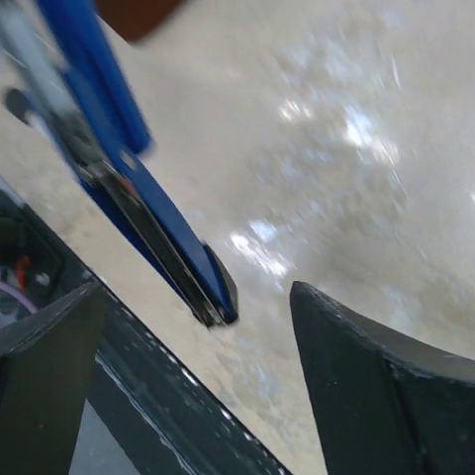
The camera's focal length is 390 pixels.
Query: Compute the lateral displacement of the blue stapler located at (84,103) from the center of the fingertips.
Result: 4.1 cm left
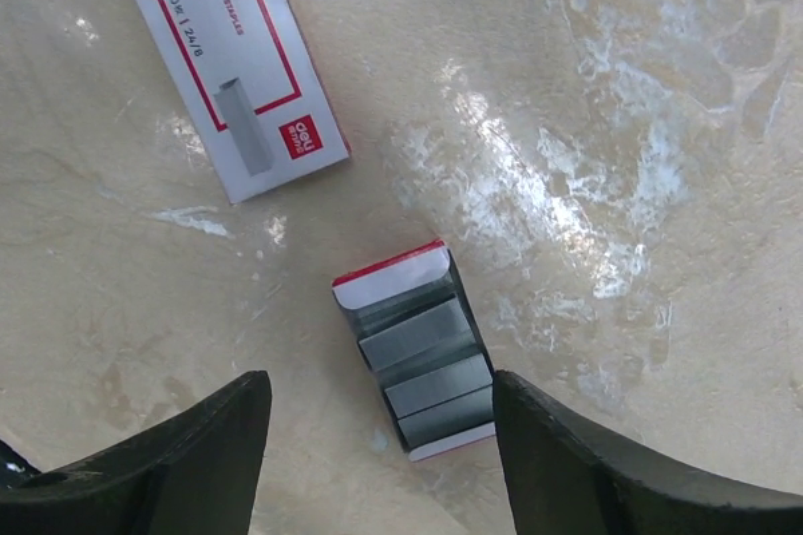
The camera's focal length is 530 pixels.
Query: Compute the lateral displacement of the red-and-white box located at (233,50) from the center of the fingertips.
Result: 4.1 cm left
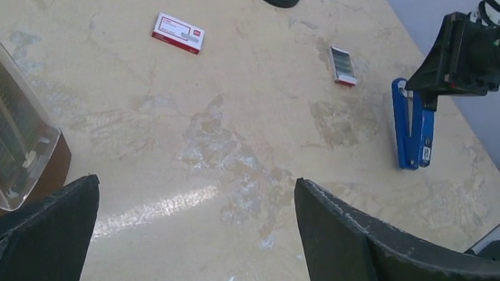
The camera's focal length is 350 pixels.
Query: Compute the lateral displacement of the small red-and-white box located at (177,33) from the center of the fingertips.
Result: 4.3 cm left
